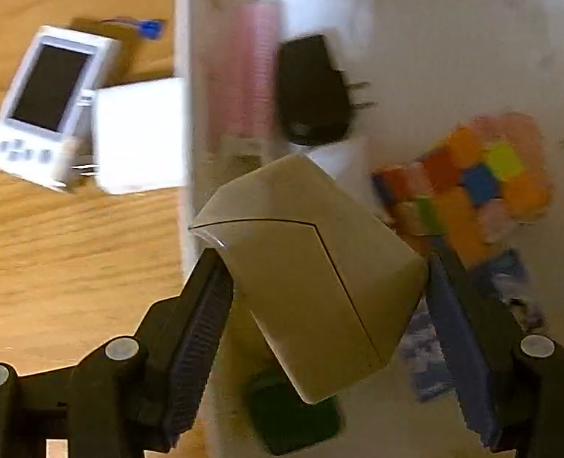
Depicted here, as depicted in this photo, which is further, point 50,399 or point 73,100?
point 73,100

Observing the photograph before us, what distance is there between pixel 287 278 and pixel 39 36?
0.220 m

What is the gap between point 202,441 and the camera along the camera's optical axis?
0.739ft

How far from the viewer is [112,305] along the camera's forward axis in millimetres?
232

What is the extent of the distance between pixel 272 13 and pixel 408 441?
10.02 inches

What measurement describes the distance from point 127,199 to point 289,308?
0.533ft

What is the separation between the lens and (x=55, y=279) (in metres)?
0.231

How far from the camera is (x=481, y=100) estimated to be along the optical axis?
260mm

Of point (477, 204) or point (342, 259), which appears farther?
point (477, 204)

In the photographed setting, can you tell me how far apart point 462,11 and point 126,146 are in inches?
9.15

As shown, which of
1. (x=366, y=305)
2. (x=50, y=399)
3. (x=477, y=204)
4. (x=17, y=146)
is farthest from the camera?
(x=17, y=146)

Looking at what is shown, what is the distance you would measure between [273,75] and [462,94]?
0.396 ft

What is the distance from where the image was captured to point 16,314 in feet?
0.743

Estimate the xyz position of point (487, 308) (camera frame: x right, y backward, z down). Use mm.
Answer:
(41, -85, 17)

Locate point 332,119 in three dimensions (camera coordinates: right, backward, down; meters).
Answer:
(0.026, -0.226, -0.055)

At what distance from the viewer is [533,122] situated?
24.3 cm

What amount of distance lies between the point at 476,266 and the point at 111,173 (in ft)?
0.604

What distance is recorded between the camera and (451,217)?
189mm

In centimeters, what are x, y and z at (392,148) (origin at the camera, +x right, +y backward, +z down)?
(6.2, -25.1, -4.5)

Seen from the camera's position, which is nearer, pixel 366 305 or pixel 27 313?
pixel 366 305

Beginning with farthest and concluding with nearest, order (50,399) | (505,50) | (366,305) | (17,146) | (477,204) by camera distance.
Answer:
(505,50) > (17,146) > (477,204) > (366,305) > (50,399)

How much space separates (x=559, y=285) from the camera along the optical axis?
24.3cm

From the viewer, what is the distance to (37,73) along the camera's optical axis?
220 mm
